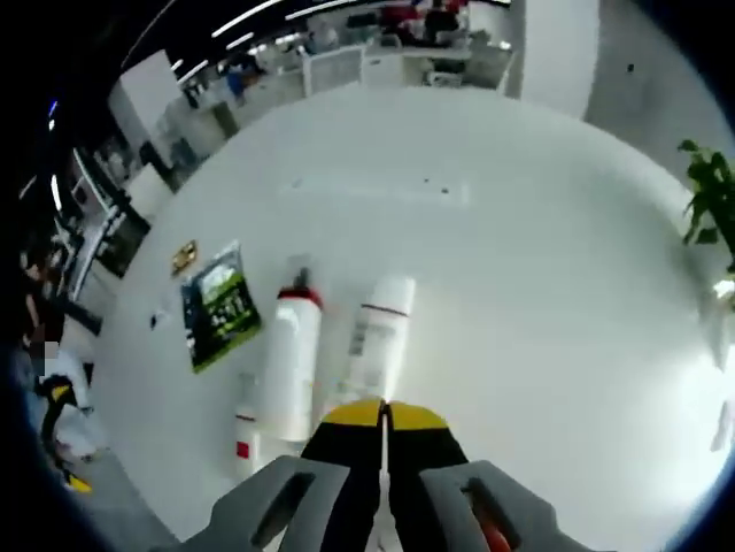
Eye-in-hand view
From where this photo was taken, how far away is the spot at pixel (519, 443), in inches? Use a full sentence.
The camera is separated from the spot at pixel (519, 443) by 6.1in.
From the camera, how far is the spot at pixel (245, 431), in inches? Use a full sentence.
In this image, the depth of the spot at pixel (245, 431) is roughly 6.0in.
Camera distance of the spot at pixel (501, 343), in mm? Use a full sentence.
The spot at pixel (501, 343) appears at a camera distance of 197mm.
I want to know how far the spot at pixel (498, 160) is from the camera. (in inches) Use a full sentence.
Seen from the camera, the spot at pixel (498, 160) lies at a depth of 12.5in.
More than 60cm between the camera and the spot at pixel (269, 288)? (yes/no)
no
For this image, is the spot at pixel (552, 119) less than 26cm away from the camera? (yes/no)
no
